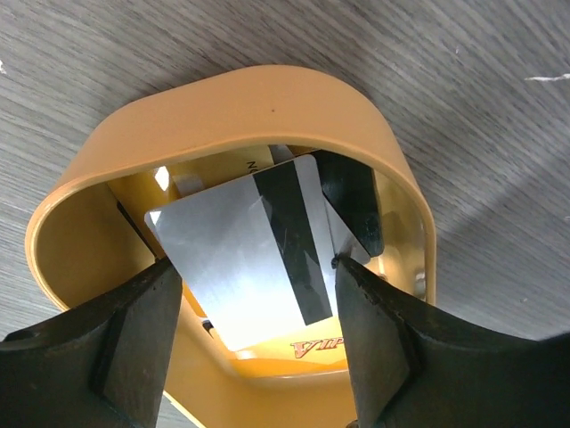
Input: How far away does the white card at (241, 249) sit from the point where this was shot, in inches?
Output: 5.1 inches
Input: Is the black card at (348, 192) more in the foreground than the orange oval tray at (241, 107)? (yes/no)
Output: No
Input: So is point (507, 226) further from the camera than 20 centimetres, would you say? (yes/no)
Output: No
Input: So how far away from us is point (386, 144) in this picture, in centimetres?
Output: 9.2 centimetres
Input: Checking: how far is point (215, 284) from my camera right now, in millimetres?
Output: 138 millimetres
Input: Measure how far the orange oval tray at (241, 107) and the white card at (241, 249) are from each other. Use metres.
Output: 0.058 metres
